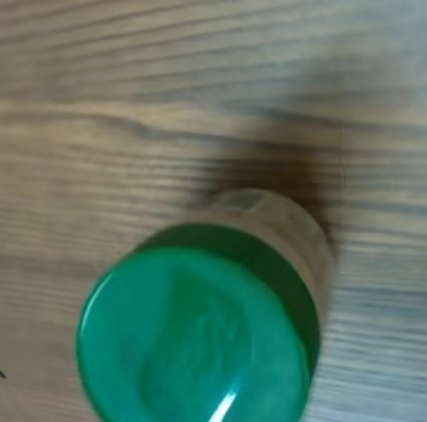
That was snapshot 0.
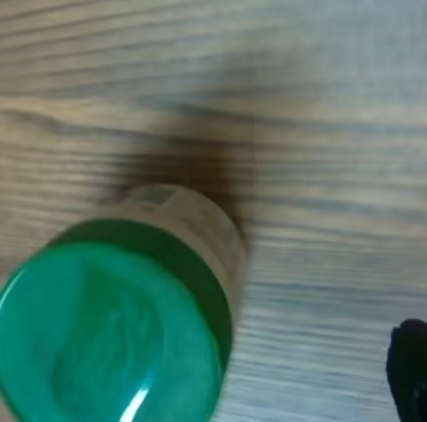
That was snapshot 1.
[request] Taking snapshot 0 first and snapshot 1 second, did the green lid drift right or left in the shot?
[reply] left
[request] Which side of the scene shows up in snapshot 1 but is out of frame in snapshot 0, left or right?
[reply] right
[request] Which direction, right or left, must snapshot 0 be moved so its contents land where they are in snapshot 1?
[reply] left
